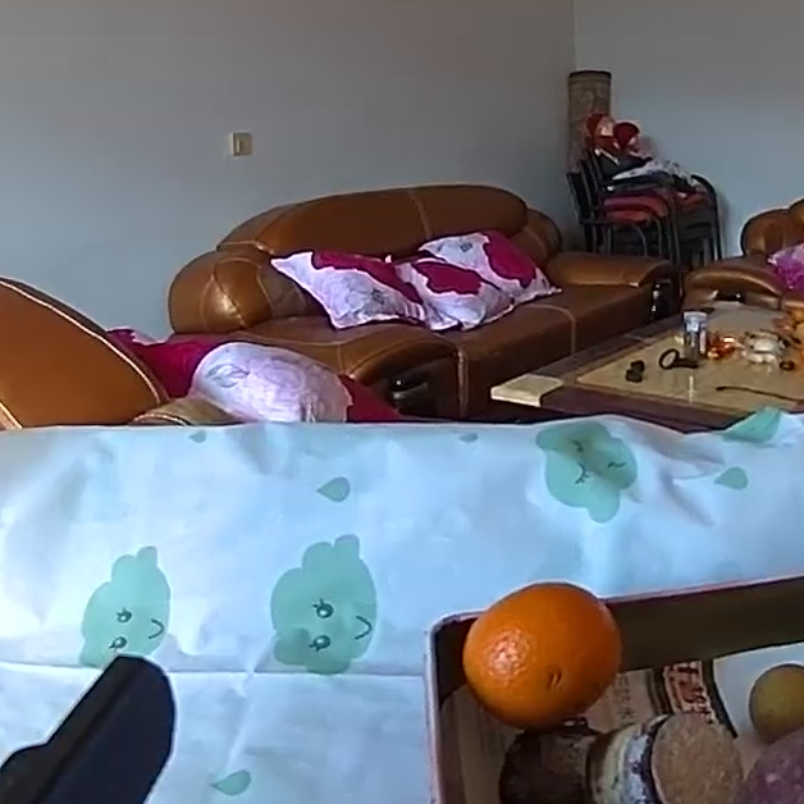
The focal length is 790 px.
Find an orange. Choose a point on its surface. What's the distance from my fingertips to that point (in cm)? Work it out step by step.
Where the fingertips would meet: at (493, 644), depth ≈ 13.1 cm
Orange: at (542, 653), depth ≈ 21.2 cm
Forward = object depth - fingertip depth = 21.2 - 13.1 = 8.1 cm
Right of the fingertips ≈ 1.3 cm
Down from the fingertips ≈ 2.4 cm
Straight-line distance = √(forward² + right² + down²) = √(8.1² + 1.3² + 2.4²) = 8.5 cm
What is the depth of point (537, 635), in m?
0.214
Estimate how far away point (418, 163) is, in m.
3.509
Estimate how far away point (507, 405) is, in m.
1.802
